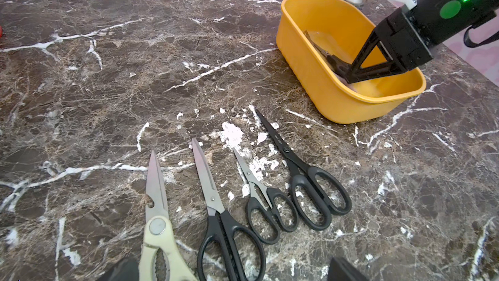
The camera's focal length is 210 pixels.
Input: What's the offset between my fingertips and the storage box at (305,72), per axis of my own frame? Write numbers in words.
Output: Twelve centimetres to the right, then four centimetres up, then twenty-eight centimetres forward
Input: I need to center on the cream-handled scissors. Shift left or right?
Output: Left
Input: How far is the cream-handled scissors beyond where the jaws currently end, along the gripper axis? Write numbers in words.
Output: Eight centimetres
